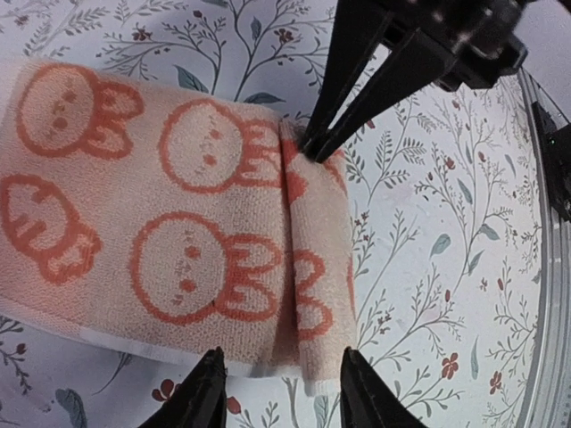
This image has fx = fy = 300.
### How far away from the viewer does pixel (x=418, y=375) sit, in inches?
6.0 in

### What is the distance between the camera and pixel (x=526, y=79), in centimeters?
38.8 cm

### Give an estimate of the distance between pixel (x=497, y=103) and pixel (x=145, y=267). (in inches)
15.7 in

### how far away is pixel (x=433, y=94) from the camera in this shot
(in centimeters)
24.5 cm

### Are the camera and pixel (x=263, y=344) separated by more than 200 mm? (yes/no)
No

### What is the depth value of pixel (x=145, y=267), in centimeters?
11.8 cm

